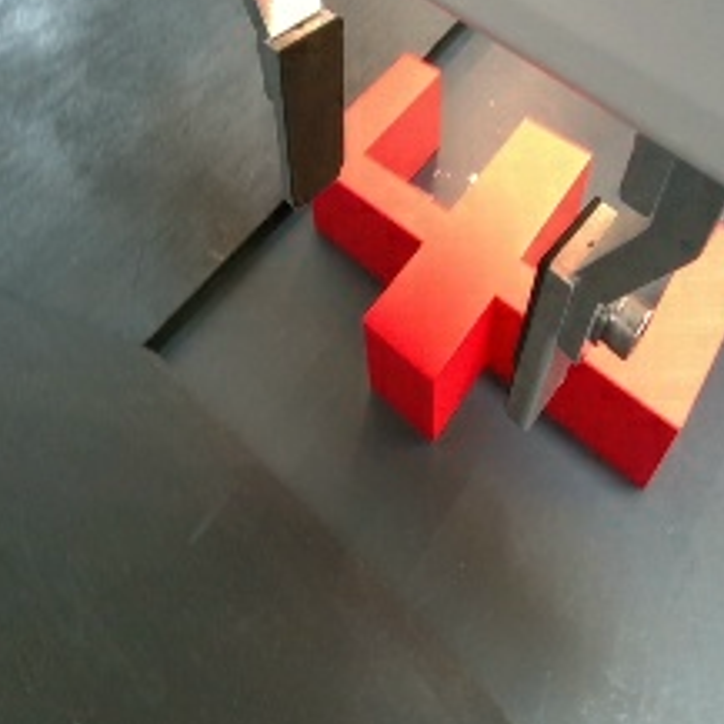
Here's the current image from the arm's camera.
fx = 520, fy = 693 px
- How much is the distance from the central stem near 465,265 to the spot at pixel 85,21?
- 15.9 cm
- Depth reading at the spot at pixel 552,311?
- 10.6 cm
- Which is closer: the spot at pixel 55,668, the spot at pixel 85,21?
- the spot at pixel 55,668
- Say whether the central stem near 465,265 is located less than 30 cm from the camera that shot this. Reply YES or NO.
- YES
